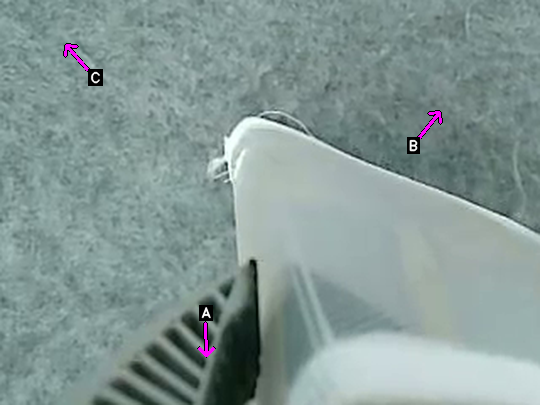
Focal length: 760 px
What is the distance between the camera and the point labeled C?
29 cm

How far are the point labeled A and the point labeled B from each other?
22 cm

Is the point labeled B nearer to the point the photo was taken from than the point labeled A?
no

